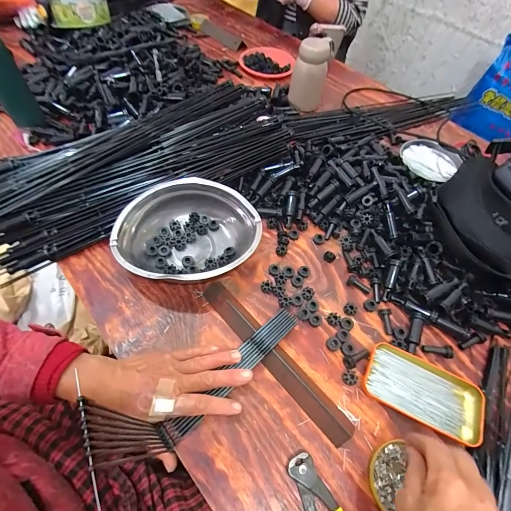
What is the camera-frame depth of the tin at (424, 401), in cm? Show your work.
Edges: (368, 364), (484, 423)
Actual size parallel to the image plane: about 17.2 cm
Size in the image = sqrt((484 - 368)^2 + (423 - 364)^2) = 130 px
Focal length: about 290 px
Distance from the camera = focal length * actual size / size in the image = 290 * 17.2 / 130 = 38.4 cm
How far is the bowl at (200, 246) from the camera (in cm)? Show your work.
Edges: (112, 229), (262, 229)
Actual size parallel to the image plane: about 23.7 cm
Size in the image = 262 - 112 = 150 px
Distance from the camera = focal length * actual size / size in the image = 290 * 23.7 / 150 = 45.8 cm
